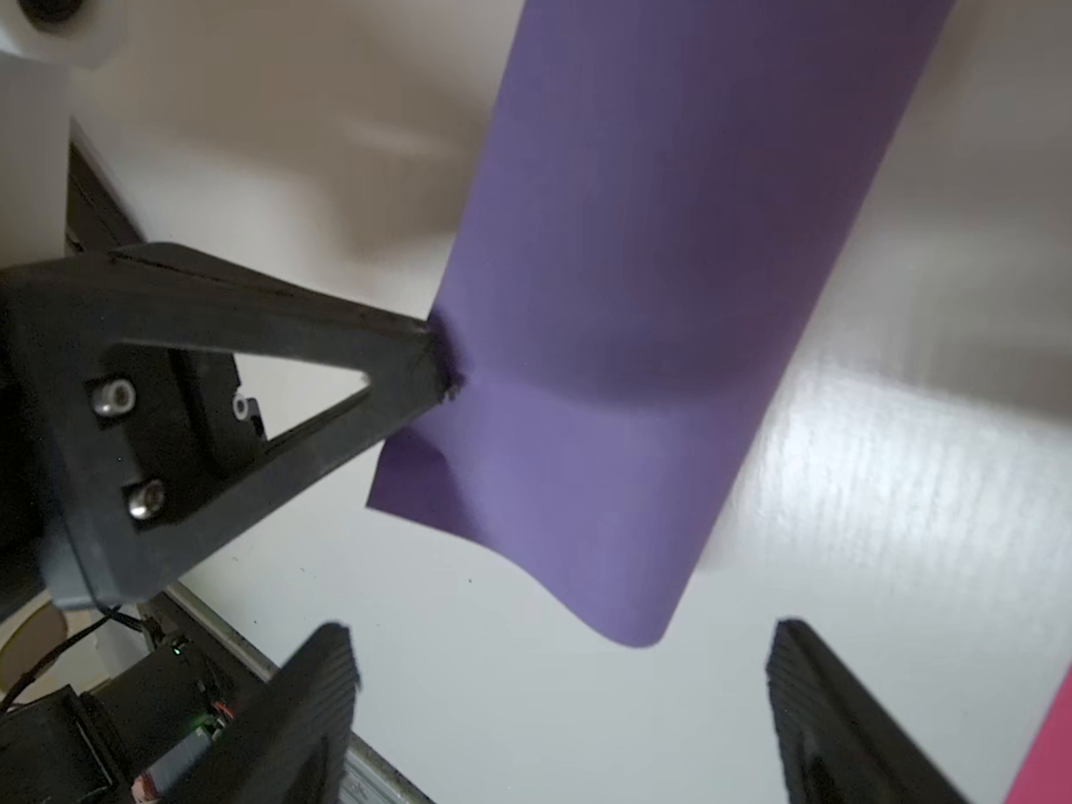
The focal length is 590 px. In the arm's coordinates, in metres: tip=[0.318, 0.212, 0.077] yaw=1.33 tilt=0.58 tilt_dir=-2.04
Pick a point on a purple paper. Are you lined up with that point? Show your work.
Purple paper: at (701, 176)
Where the gripper would land: (687, 481)
Gap right in the picture ≈ -0.001 m
Gap up in the picture ≈ 0.067 m
Picture right, in the arm's axes = (cos(yaw), sin(yaw)) = (cos(1.33), sin(1.33)) = (0.238, 0.971)
Picture up, in the arm's axes = (-sin(yaw), cos(yaw)) = (-0.971, 0.238)
Move = gap right × picture right + gap up × picture up = -0.001 × (0.238, 0.971) + 0.067 × (-0.971, 0.238) = (-0.065, 0.015) m
New position = tip + move = (0.318, 0.212) + (-0.065, 0.015) = (0.253, 0.227) m
Length of the move = √((-0.065)² + 0.015²) = 0.067 m
Lined up (within 0.02 m)? 0.067 ≥ 0.02, so no
